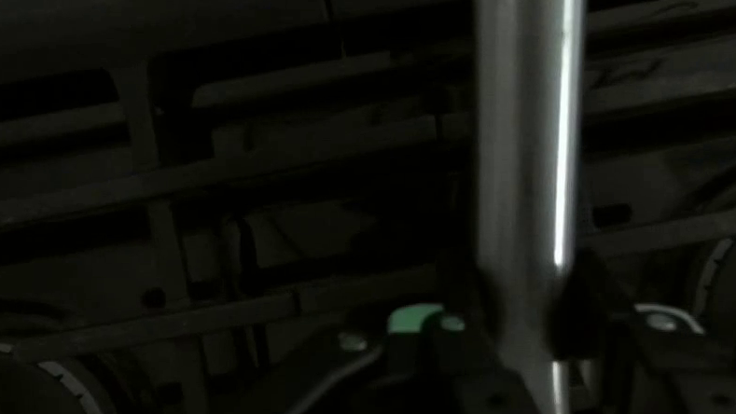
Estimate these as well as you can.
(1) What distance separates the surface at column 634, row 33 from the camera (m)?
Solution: 0.277 m
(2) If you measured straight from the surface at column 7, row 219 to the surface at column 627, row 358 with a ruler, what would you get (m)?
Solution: 0.212 m
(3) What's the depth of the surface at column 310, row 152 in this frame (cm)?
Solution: 24.1 cm
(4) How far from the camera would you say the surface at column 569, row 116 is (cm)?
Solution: 14.9 cm
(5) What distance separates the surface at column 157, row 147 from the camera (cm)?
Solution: 24.9 cm
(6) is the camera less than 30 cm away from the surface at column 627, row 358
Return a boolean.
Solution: true
